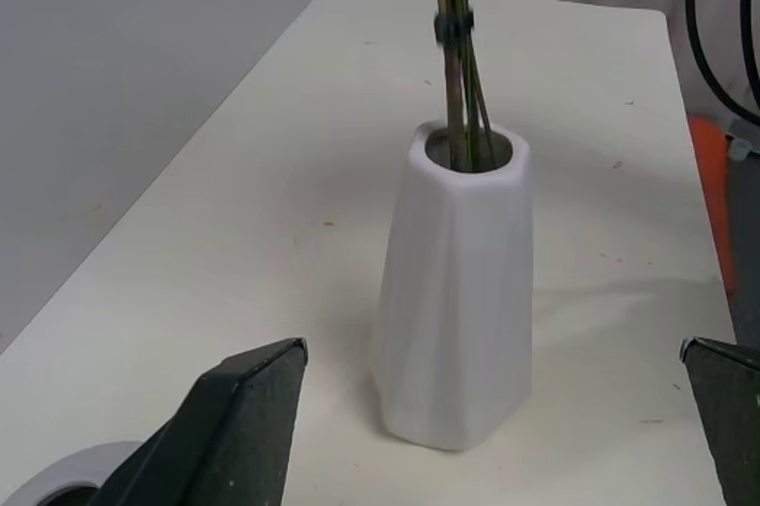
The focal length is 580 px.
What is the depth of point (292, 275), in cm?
33.5
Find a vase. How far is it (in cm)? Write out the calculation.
Location: (454, 330)
Edges: (382, 285), (532, 287)
Size in the image = √((532 − 382)² + (287 − 285)²) = 150 px
Physical size ≈ 6.0 cm
Depth = focal length × physical size ÷ size in the image = 580 × 6.0 ÷ 150 = 23.2 cm
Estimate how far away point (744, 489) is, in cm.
8.3
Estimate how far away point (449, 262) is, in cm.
20.4
